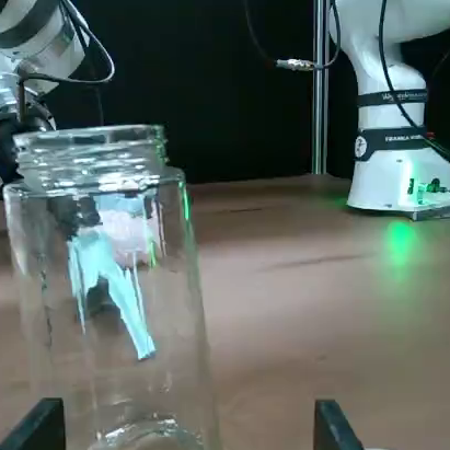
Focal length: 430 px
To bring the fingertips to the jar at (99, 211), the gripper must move 3.2 cm left, 7.1 cm up and 0.2 cm forward.
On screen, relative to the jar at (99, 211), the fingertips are lower.
